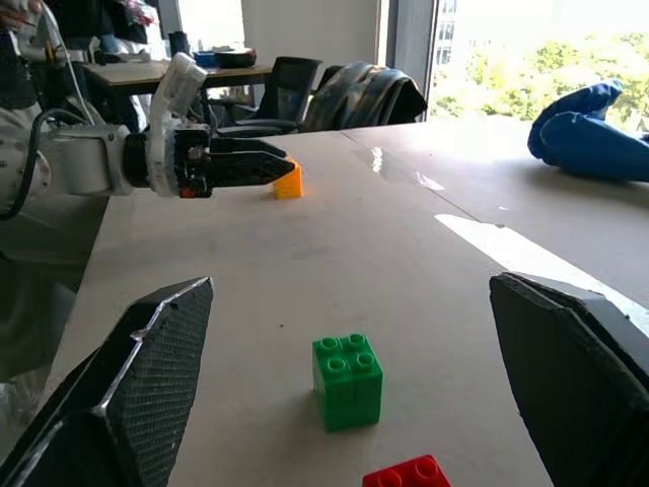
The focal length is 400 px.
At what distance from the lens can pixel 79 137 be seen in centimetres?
33.9

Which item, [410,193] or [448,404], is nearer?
[448,404]

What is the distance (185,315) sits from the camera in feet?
0.28

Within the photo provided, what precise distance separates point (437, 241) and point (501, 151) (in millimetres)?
380

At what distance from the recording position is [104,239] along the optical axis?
15.64 inches

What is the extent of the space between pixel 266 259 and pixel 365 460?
212mm

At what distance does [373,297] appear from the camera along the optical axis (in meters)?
0.32

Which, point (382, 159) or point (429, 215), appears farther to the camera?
point (382, 159)

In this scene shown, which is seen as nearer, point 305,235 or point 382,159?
point 305,235

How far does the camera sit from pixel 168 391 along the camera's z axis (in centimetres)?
7.4

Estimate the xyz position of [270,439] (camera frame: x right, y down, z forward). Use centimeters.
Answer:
(-2.5, 10.0, 20.8)

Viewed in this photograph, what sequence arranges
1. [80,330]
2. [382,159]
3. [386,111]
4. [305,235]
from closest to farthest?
[80,330] < [305,235] < [382,159] < [386,111]

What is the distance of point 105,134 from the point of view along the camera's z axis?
34.3cm

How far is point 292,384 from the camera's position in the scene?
9.52 inches

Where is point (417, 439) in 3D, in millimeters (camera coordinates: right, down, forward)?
(51, 100, 209)

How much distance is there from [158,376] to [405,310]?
0.835ft

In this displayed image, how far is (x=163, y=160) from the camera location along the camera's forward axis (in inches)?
13.43

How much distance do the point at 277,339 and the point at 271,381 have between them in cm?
3.8

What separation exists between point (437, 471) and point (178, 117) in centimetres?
32.9

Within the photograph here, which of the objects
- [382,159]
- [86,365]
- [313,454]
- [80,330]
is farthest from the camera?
[382,159]

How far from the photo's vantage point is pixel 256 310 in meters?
0.30

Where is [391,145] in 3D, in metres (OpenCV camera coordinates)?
(0.132, -0.181, 0.731)

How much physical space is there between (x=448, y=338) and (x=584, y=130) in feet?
1.44
